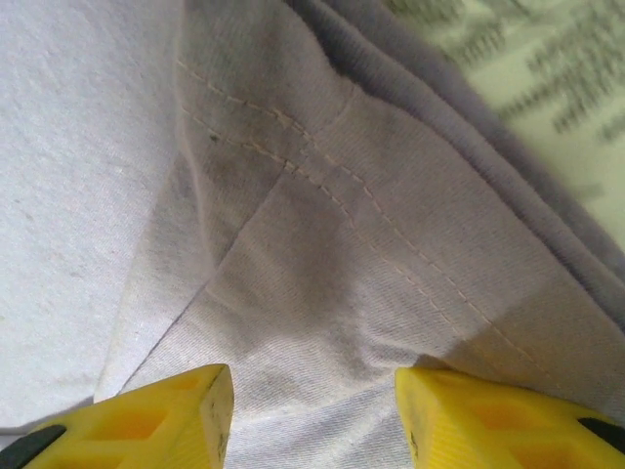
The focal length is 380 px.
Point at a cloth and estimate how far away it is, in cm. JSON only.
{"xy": [354, 227], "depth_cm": 7.2}
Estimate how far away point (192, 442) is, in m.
0.066
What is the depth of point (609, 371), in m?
0.066
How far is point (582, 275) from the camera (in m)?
0.064
